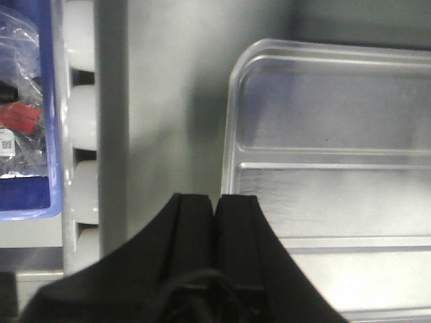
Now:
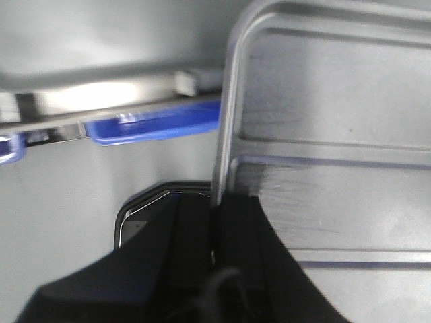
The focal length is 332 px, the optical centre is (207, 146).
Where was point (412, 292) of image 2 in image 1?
[346, 274]
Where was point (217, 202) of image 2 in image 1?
on the gripper
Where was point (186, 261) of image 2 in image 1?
on the gripper
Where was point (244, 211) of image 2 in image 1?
on the gripper
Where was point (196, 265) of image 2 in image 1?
on the gripper
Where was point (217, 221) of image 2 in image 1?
on the gripper
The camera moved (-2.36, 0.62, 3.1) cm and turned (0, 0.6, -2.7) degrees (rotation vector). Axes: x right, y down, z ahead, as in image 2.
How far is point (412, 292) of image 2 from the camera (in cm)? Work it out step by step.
Match in image 1: (346, 274)
Lens distortion: small
With the camera's turn undone = (346, 274) rotated by (0, -0.6, 2.7) degrees = (336, 280)
Shift in x = 336 − 412 = -76 px
Pixels from centre = 336 − 207 = 129 px
Depth = (focal length × move right − pixels from centre × move ahead) / shift = (332 × (-2.36) − 129 × 3.1) / (-76) = (-783.52 − 399.9) / (-76) = -1183.42 / (-76) = 15.6 cm
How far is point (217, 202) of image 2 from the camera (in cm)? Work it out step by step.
Match in image 1: it moves with the camera, so can't triangulate
Depth by eye ≈ 11.2 cm
